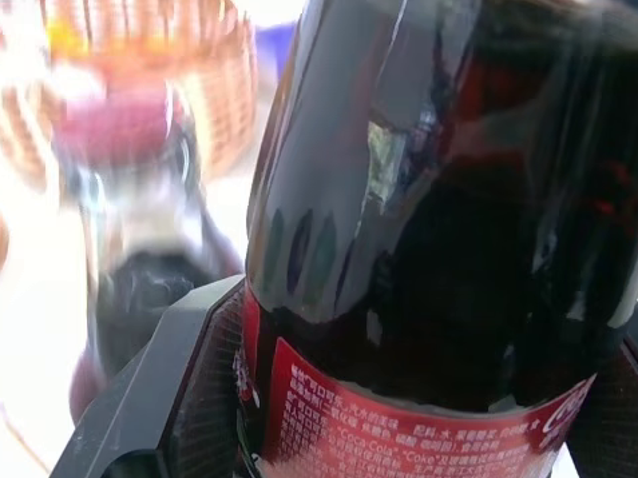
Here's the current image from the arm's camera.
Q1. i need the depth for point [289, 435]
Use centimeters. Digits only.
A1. 6.8

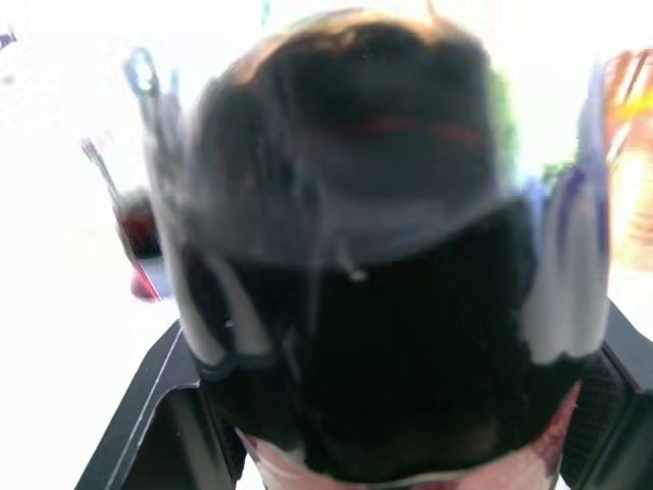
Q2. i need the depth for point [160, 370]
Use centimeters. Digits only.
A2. 6.4

